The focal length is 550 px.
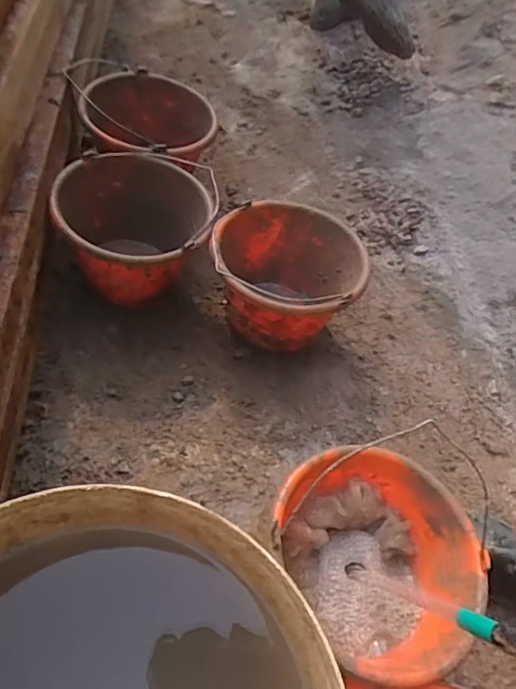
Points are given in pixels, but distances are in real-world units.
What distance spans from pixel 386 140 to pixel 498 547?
1.02 m

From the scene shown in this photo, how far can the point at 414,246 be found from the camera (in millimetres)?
1118

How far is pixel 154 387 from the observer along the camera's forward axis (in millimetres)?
838

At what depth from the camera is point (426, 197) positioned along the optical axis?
3.995 feet

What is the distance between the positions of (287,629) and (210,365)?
1.714 ft

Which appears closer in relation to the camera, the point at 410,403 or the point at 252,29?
the point at 410,403

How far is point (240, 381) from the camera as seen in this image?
869mm

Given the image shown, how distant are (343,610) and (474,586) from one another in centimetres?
15.0

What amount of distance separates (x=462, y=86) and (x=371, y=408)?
1.13 meters

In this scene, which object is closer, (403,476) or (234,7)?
(403,476)

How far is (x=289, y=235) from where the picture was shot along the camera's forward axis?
0.95 meters

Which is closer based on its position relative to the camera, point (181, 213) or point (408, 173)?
point (181, 213)

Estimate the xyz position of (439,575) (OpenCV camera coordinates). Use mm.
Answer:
(212, 270, 636)

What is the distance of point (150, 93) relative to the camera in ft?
3.63

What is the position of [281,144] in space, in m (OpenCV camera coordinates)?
(0.056, -0.478, 1.303)

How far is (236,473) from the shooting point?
0.77 m

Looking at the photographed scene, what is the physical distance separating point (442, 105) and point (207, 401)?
3.619 ft

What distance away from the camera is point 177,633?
0.79 metres

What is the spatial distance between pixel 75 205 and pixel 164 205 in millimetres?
154

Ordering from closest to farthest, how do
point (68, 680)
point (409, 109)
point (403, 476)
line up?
1. point (403, 476)
2. point (68, 680)
3. point (409, 109)

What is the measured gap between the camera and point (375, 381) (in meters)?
0.92

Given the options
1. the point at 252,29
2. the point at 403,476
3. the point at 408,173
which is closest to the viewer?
the point at 403,476

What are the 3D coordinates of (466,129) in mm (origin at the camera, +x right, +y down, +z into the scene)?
(513, -528, 1339)
